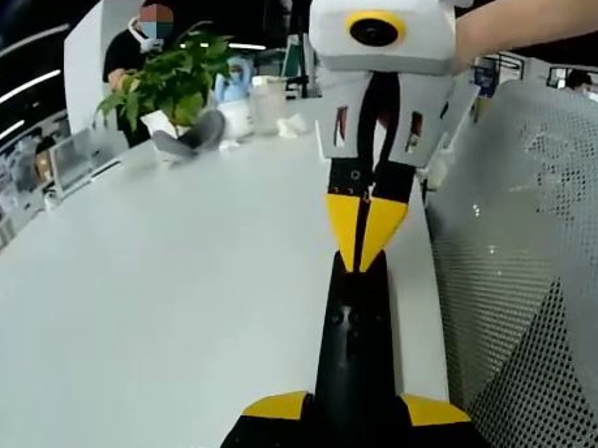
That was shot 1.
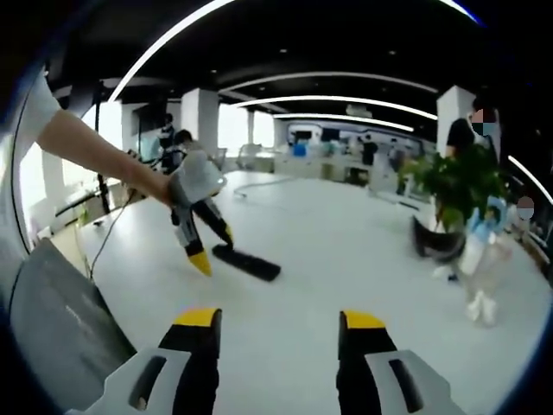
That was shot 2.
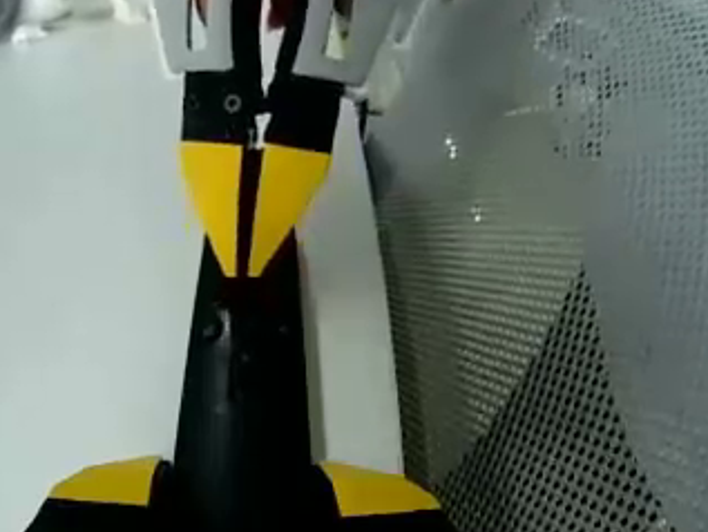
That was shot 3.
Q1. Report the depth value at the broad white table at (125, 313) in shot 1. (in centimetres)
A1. 19 centimetres.

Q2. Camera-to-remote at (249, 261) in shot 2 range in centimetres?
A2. 33 centimetres.

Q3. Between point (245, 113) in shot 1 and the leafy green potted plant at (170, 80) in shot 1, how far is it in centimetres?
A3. 21 centimetres.

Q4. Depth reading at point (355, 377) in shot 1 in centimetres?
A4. 11 centimetres.

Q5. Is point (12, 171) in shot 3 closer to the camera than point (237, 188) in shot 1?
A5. Yes.

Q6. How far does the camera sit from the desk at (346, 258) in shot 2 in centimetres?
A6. 36 centimetres.

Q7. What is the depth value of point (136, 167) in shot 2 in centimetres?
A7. 22 centimetres.

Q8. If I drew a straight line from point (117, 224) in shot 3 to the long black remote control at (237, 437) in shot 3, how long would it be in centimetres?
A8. 13 centimetres.

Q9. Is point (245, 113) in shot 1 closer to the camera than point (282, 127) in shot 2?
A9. Yes.

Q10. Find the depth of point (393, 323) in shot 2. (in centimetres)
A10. 20 centimetres.

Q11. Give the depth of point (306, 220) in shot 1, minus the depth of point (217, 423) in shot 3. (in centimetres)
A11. 14 centimetres.

